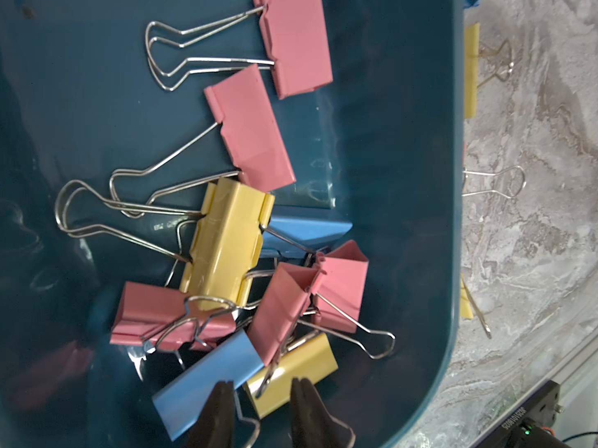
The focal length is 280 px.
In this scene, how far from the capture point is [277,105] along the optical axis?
138 millimetres

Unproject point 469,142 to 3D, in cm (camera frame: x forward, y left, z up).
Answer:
(23.5, -12.8, 5.9)

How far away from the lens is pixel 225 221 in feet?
0.34

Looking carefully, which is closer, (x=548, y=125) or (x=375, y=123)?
(x=375, y=123)

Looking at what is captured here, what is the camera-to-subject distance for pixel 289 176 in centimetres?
12.8

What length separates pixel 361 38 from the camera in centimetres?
12.7

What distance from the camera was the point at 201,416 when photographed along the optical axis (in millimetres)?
70

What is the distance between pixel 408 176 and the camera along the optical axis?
13.2 cm

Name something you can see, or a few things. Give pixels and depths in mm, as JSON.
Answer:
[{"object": "dark teal storage box", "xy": [45, 108], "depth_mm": 89}]

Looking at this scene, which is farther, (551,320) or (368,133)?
(551,320)

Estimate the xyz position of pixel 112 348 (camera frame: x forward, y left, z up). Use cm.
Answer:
(10.9, 8.2, -5.1)

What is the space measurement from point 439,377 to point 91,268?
16.9 cm

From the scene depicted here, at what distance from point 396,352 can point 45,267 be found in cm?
16.9

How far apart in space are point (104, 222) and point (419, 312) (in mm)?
153

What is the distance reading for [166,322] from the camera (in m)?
0.10

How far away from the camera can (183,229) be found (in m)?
0.12

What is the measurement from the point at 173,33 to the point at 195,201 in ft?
0.21
